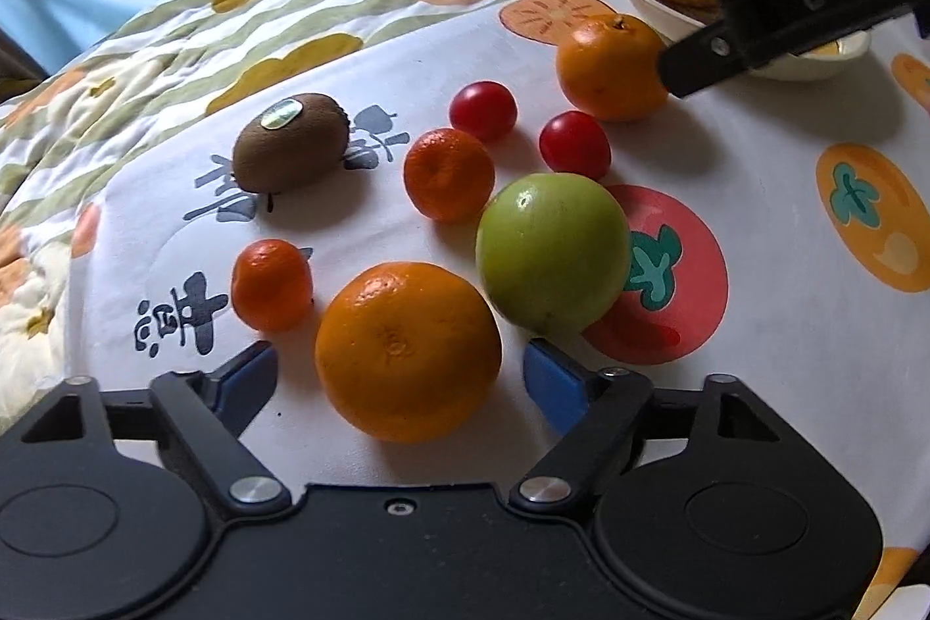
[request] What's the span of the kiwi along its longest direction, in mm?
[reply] 64mm.
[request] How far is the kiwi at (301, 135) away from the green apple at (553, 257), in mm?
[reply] 142mm.
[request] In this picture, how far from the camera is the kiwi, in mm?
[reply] 233mm.
